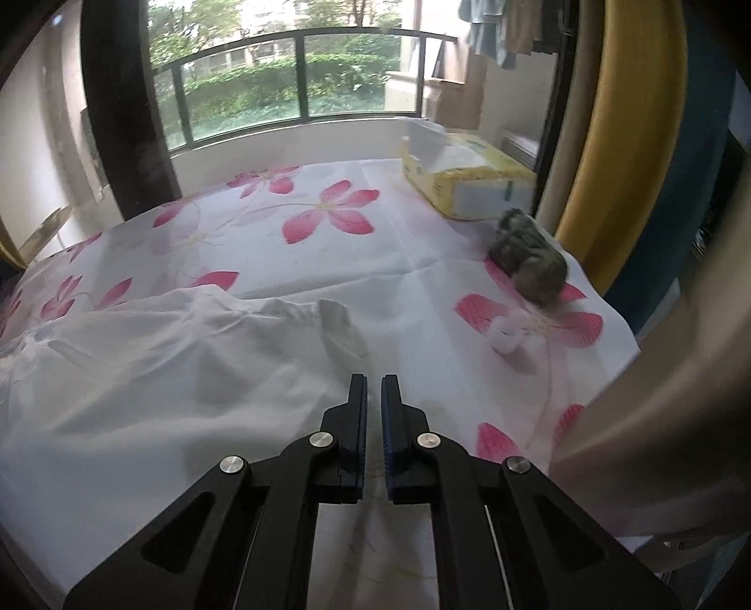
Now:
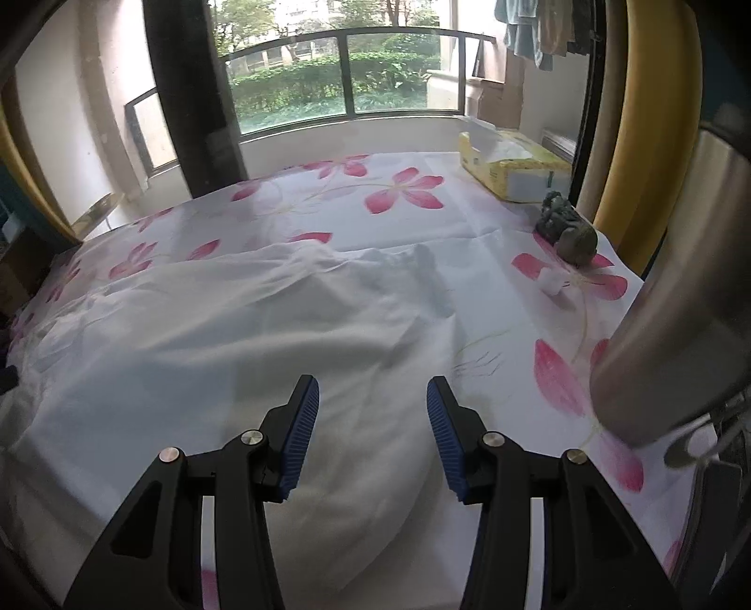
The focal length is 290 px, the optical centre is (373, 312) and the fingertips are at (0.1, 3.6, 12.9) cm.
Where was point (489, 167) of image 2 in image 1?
[433, 179]
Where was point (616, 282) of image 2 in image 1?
[589, 322]
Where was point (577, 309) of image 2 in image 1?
[538, 369]
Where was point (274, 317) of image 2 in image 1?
[163, 395]
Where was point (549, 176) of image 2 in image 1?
[508, 187]
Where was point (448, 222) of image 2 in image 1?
[377, 252]
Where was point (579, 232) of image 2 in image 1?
[545, 264]
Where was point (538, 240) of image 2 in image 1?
[490, 271]
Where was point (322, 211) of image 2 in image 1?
[235, 241]
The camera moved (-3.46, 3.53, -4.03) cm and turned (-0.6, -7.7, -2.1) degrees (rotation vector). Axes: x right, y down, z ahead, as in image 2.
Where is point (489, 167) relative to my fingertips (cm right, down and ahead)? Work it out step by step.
In image 1: (433, 179)
Lens distortion: too large to triangulate
Depth by eye ~ 24.7 cm
Right of the camera ~ 11.6 cm
Down from the camera ~ -14.4 cm
From the fingertips = (right, down, depth) - fingertips = (11.6, -14.4, 24.7) - (0.1, 3.6, 12.9) = (11.5, -18.0, 11.8) cm
Is that point where the fingertips would close? no
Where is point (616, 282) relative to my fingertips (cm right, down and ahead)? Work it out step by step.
In image 1: (589, 322)
Lens distortion: too large to triangulate
Depth by eye ~ 17.5 cm
Right of the camera ~ 20.0 cm
Down from the camera ~ -2.5 cm
From the fingertips = (right, down, depth) - fingertips = (20.0, -2.5, 17.5) - (0.1, 3.6, 12.9) = (19.9, -6.1, 4.6) cm
Is that point where the fingertips would close? no
